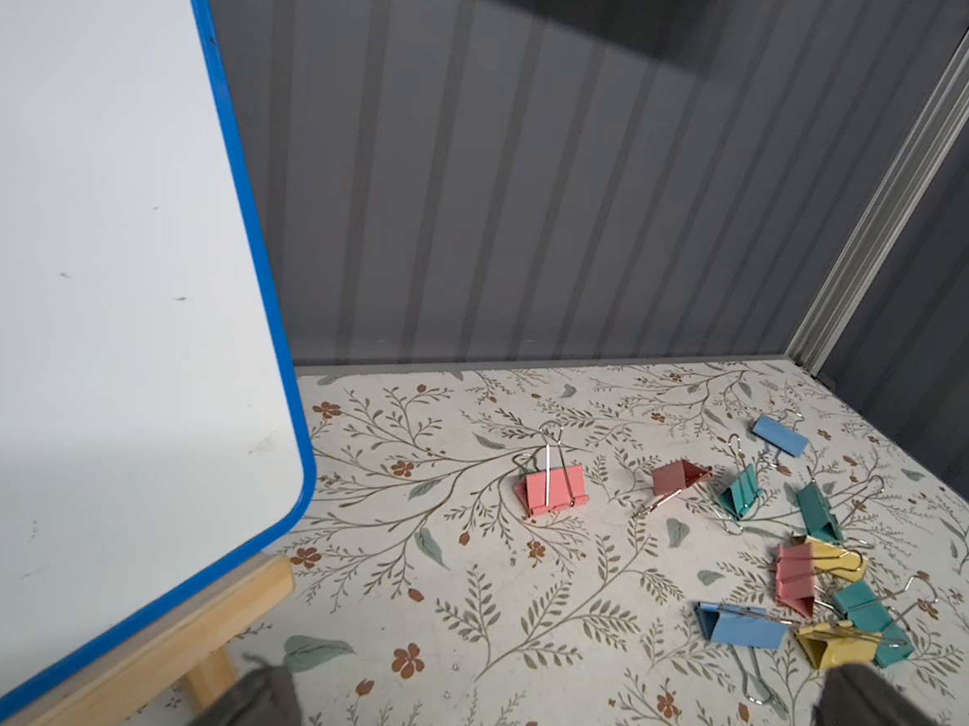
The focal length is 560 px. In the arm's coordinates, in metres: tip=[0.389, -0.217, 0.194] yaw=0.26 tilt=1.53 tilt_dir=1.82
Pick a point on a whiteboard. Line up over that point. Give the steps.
Whiteboard: at (36, 436)
Going straight down, the gripper lands: below the picture
Gap right in the picture ≈ -0.137 m
Gap up in the picture ≈ 0.066 m
Picture right, in the arm's axes = (cos(yaw), sin(yaw)) = (cos(0.26), sin(0.26)) = (0.966, 0.257)
Picture up, in the arm's axes = (-sin(yaw), cos(yaw)) = (-0.257, 0.966)
Move = gap right * picture right + gap up * picture up = -0.137 * (0.966, 0.257) + 0.066 * (-0.257, 0.966) = (-0.149, 0.029) m
New position = tip + move = (0.389, -0.217) + (-0.149, 0.029) = (0.240, -0.188) m
Length of the move = sqrt((-0.149)^2 + 0.029^2) = 0.152 m
Lined up before the move (within 0.02 m)? 0.152 >= 0.02, so no
